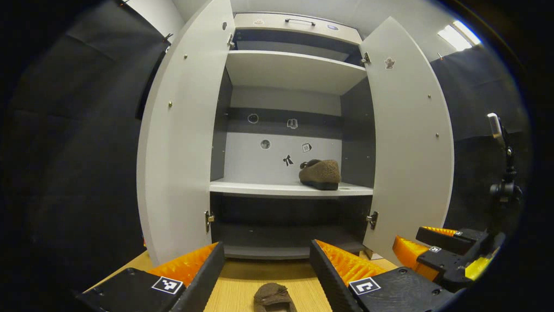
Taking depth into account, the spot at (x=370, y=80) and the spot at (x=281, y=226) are 0.664 meters apart.
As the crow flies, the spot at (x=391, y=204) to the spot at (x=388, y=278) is 0.382 meters.
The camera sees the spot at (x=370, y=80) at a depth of 0.488 meters.
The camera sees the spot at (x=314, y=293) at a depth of 0.316 meters.
